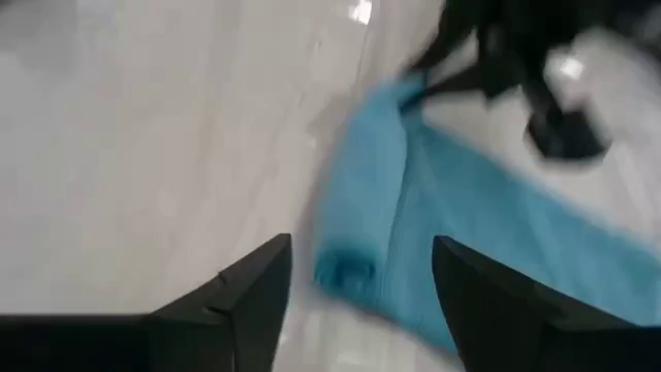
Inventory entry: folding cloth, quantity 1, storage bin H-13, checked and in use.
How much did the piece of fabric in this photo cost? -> Can't tell from the photo.
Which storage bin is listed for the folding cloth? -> The folding cloth is listed under storage bin H-13.
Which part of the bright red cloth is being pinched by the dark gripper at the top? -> The cloth is blue, not red.
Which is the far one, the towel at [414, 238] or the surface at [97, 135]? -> The towel at [414, 238]
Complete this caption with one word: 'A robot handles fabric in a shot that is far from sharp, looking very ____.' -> Blurry
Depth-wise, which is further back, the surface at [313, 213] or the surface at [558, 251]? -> The surface at [558, 251]
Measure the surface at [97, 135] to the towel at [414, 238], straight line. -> 18.0 centimetres
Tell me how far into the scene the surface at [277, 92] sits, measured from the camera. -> 21.9 centimetres
